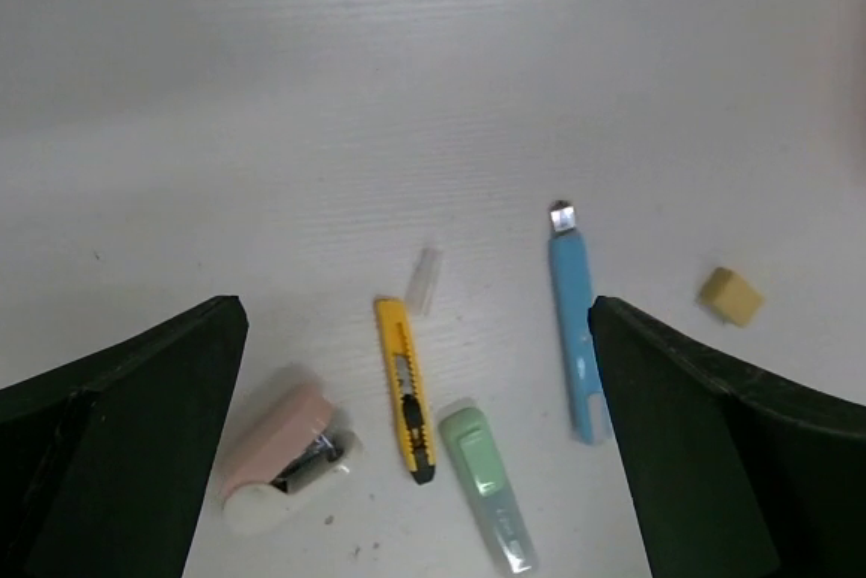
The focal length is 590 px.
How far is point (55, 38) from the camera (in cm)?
21.5
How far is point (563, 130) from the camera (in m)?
0.29
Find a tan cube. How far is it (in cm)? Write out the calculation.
Position in the image: (735, 294)
Opposite edges: (716, 315), (744, 278)
Span in pixels = sqrt((744 - 716)**2 + (315 - 278)**2) = 46 px
True span ~ 2.6 cm
Distance = focal length * true span / span in pixels = 590 * 2.6 / 46 = 33.3 cm
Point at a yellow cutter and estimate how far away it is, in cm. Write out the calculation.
Position in the image: (402, 386)
Opposite edges: (388, 392), (423, 386)
Span in pixels = sqrt((423 - 388)**2 + (392 - 386)**2) = 36 px
True span ~ 1.8 cm
Distance = focal length * true span / span in pixels = 590 * 1.8 / 36 = 29.5 cm
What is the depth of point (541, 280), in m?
0.30
